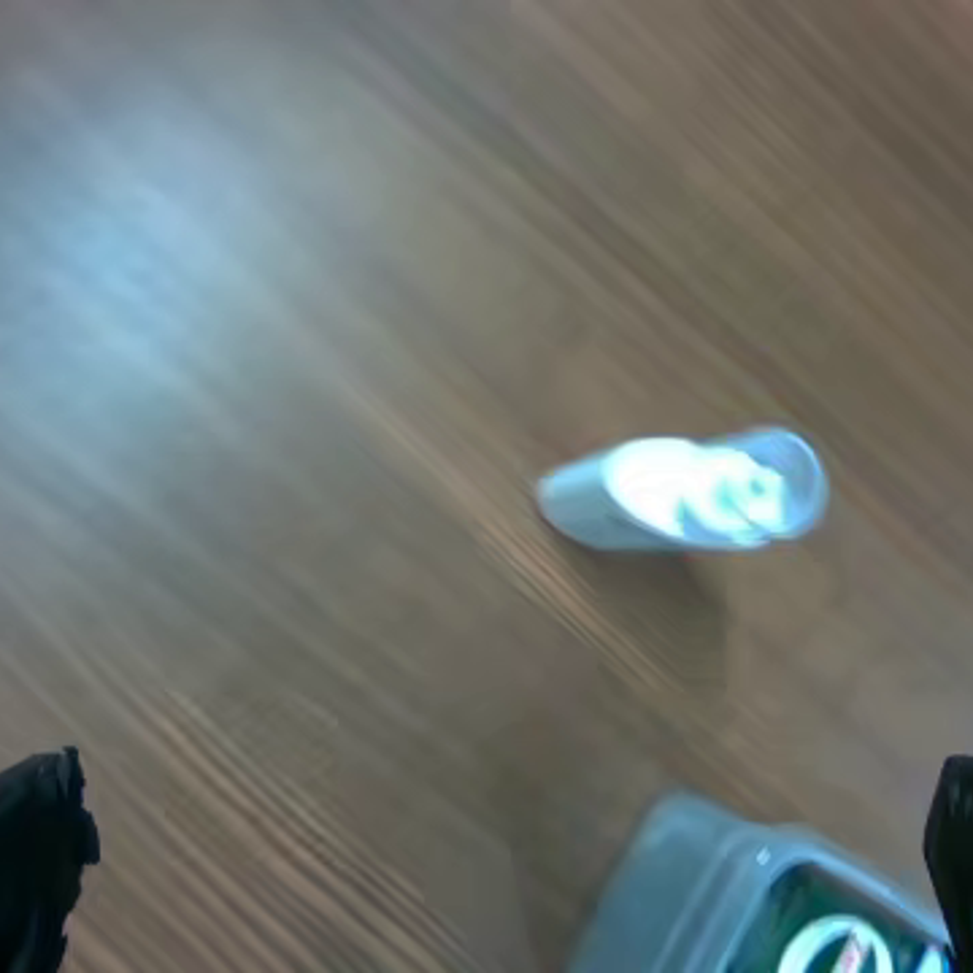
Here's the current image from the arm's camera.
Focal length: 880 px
- Could a parallel gripper set to 1.9 cm close around the white bottle? Yes or no?
- no
